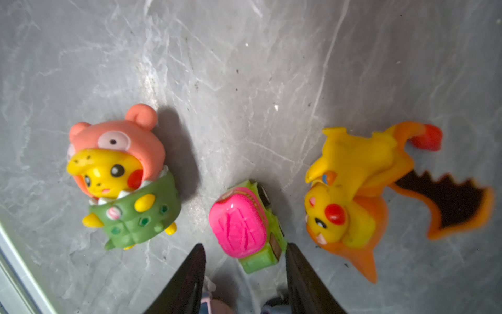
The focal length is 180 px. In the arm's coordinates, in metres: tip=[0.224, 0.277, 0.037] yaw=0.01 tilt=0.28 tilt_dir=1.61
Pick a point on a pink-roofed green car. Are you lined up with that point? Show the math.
Pink-roofed green car: pixel (243, 220)
Going straight down, the gripper lands at: (246, 253)
Gap right in the picture ≈ -0.002 m
Gap up in the picture ≈ 0.024 m
Picture right, in the arm's axes = (cos(yaw), sin(yaw)) = (cos(0.01), sin(0.01)) = (1.000, 0.010)
Picture up, in the arm's axes = (-sin(yaw), cos(yaw)) = (-0.010, 1.000)
Move = gap right * picture right + gap up * picture up = -0.002 * (1.000, 0.010) + 0.024 * (-0.010, 1.000) = (-0.002, 0.024) m
Goal = tip + move = (0.224, 0.277) + (-0.002, 0.024) = (0.222, 0.301) m
Distance to move = sqrt((-0.002)^2 + 0.024^2) = 0.024 m
Lined up (within 0.02 m)? 0.024 >= 0.02, so no
